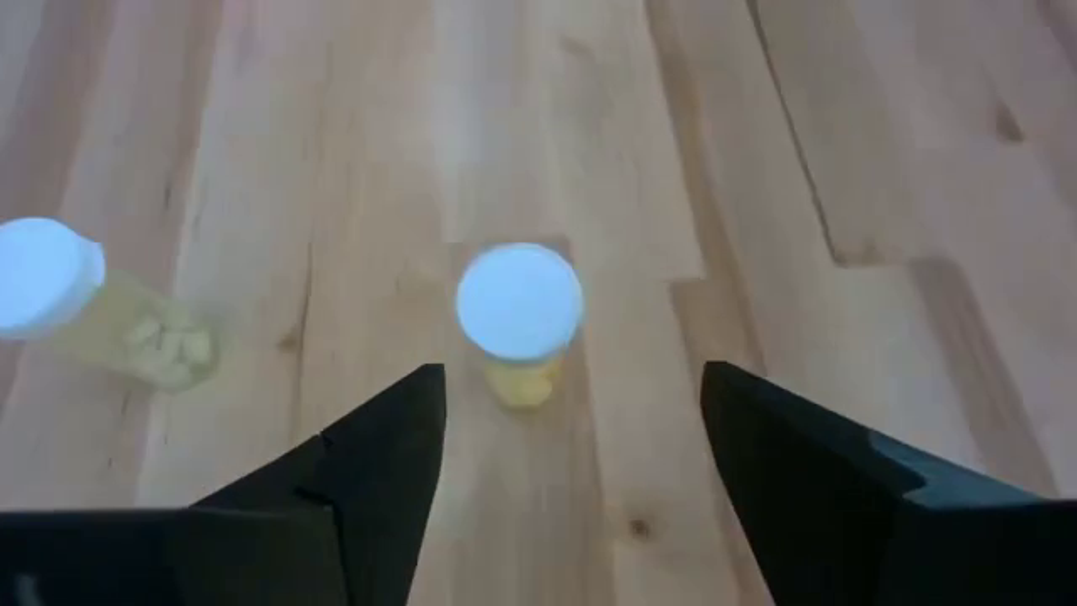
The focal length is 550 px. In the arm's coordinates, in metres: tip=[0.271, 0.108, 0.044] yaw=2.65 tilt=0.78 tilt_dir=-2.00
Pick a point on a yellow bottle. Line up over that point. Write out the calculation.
Yellow bottle: pixel (519, 315)
Spot straight below the gripper: (582, 441)
Offset right in the image ~ -0.013 m
Offset up in the image ~ 0.014 m
Image right, in the arm's axes = (cos(yaw), sin(yaw)) = (cos(2.65), sin(2.65)) = (-0.882, 0.472)
Image up, in the arm's axes = (-sin(yaw), cos(yaw)) = (-0.472, -0.882)
Move = offset right * image right + offset up * image up = -0.013 * (-0.882, 0.472) + 0.014 * (-0.472, -0.882) = (0.005, -0.018) m
New position = tip + move = (0.271, 0.108) + (0.005, -0.018) = (0.276, 0.090) m
Distance to move = sqrt(0.005**2 + (-0.018)**2) = 0.019 m
Lined up to begin with (within 0.02 m)? 0.019 < 0.02, so yes
